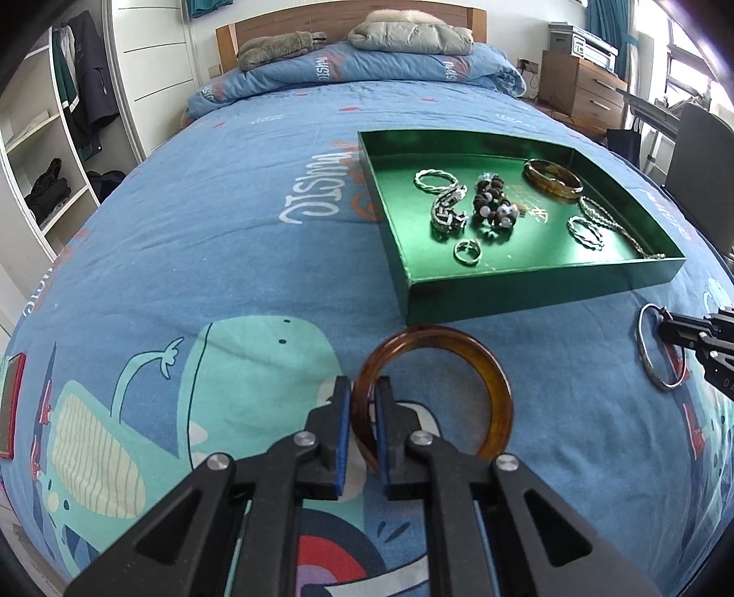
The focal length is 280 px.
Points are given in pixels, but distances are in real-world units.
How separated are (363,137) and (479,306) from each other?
22.1 centimetres

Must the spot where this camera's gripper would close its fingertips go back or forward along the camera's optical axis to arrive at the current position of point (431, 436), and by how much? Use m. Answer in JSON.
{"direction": "back", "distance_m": 0.052}

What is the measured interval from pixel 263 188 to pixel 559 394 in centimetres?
29.9

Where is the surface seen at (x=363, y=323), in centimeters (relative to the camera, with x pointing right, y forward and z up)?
(0.0, 15.3, -0.7)

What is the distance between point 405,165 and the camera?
0.847 feet

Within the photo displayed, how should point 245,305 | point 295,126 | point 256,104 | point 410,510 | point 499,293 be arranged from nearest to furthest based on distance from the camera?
point 410,510, point 499,293, point 245,305, point 295,126, point 256,104

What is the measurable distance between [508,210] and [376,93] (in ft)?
2.266

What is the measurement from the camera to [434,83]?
2.781ft

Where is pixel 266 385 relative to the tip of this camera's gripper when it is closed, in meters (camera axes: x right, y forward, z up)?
(-0.050, 0.005, -0.004)

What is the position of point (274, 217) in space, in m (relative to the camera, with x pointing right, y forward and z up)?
(-0.074, 0.217, 0.076)

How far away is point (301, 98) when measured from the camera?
0.664 meters

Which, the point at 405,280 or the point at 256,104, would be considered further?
the point at 256,104

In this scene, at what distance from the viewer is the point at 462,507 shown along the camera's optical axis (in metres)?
0.049

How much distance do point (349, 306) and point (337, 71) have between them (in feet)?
3.959

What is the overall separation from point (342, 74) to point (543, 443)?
1297 mm

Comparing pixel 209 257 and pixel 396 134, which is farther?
pixel 396 134

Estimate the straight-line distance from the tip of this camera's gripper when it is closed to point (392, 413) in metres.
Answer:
0.040

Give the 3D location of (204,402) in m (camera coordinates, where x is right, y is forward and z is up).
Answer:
(-0.087, 0.131, -0.051)

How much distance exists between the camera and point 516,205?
0.212 metres

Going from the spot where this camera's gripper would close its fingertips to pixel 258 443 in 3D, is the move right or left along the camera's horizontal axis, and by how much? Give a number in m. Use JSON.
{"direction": "left", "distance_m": 0.050}

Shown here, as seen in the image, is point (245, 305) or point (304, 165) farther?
point (304, 165)

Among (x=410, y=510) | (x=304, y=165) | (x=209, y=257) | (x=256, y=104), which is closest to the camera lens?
(x=410, y=510)

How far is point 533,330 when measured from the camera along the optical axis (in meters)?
0.141

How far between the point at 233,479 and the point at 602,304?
0.225 m

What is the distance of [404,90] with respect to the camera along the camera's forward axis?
2.201 feet

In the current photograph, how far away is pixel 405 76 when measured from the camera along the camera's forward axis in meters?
0.880

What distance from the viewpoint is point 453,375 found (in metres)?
0.134
